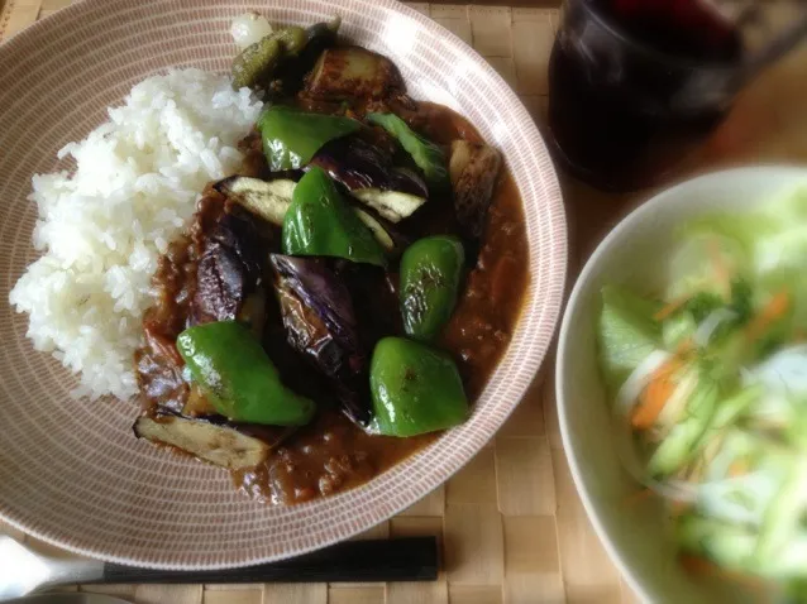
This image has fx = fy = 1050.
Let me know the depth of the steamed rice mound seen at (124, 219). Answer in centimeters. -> 42.5 cm
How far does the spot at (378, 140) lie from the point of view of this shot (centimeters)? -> 42.7 cm
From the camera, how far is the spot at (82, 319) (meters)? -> 0.416 m
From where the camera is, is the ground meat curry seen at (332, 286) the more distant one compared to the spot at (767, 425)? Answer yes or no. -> yes
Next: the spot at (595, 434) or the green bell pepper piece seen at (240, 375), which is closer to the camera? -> the spot at (595, 434)
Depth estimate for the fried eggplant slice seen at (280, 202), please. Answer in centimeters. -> 41.4 cm
